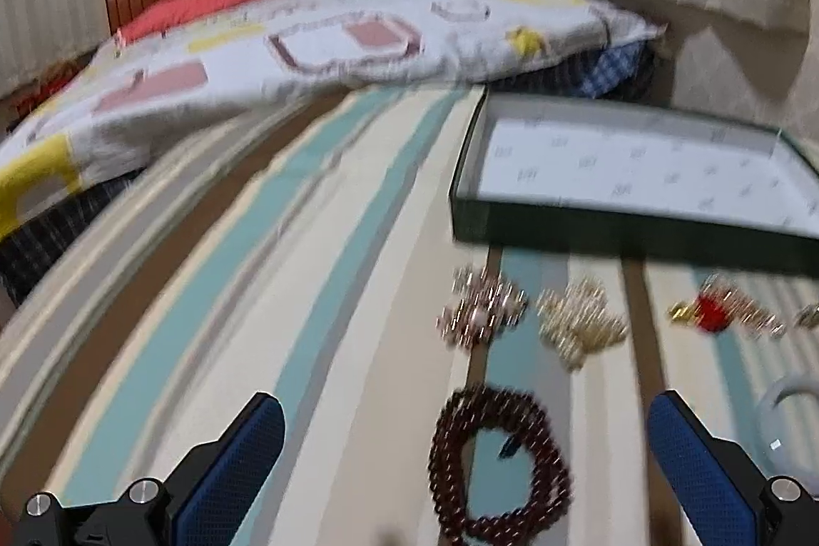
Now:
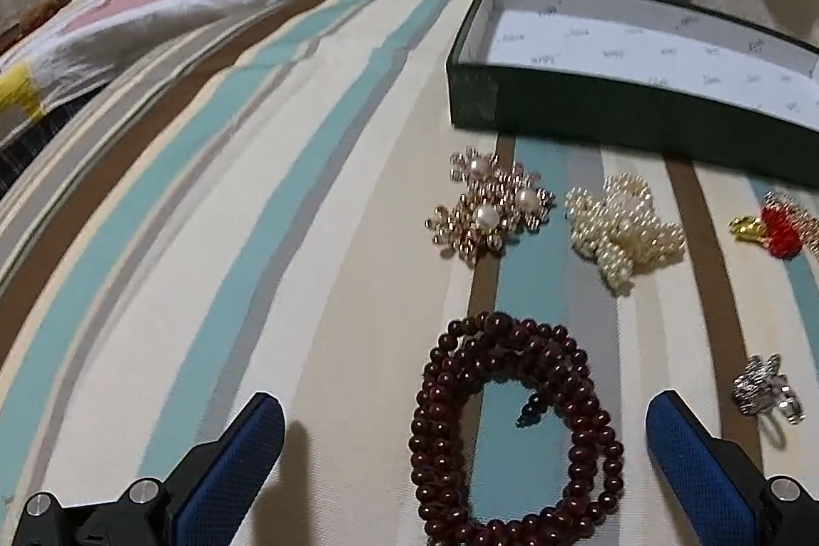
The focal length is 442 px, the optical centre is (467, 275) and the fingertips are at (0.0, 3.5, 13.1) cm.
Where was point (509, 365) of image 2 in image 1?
[494, 417]
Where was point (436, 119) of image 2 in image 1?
[440, 234]
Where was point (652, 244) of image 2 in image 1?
[599, 331]
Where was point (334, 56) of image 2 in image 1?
[355, 171]
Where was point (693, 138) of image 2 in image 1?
[648, 241]
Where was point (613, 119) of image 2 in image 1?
[581, 230]
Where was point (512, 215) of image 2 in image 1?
[497, 315]
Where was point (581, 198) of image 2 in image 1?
[548, 299]
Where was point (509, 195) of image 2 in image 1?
[495, 301]
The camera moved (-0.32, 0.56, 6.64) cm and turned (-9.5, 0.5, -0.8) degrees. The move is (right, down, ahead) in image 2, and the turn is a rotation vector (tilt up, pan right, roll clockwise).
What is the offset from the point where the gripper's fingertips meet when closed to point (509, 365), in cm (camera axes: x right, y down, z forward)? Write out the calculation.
Same point in image 1: (494, 417)
Lens distortion: too large to triangulate
Estimated depth: about 12.8 cm
Right of the camera = (x - centre x) * depth / focal length = (509 - 467) * 12.8 / 442 = 1.2 cm
Down from the camera = (y - centre y) * depth / focal length = (365 - 275) * 12.8 / 442 = 2.6 cm
Offset = (right, down, depth) - fingertips = (1.2, 2.6, 12.8) - (0.0, 3.5, 13.1) = (1.2, -0.9, -0.3) cm
Would the fingertips close on that exact spot? yes
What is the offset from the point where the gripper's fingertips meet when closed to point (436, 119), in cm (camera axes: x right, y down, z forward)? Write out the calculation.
Same point in image 1: (440, 234)
Lens distortion: too large to triangulate
Estimated depth: about 21.4 cm
Right of the camera: about -1.6 cm
Down from the camera: about -7.9 cm
Offset = (right, down, depth) - fingertips = (-1.6, -7.9, 21.4) - (0.0, 3.5, 13.1) = (-1.6, -11.4, 8.3) cm
Would the fingertips close on that exact spot? no
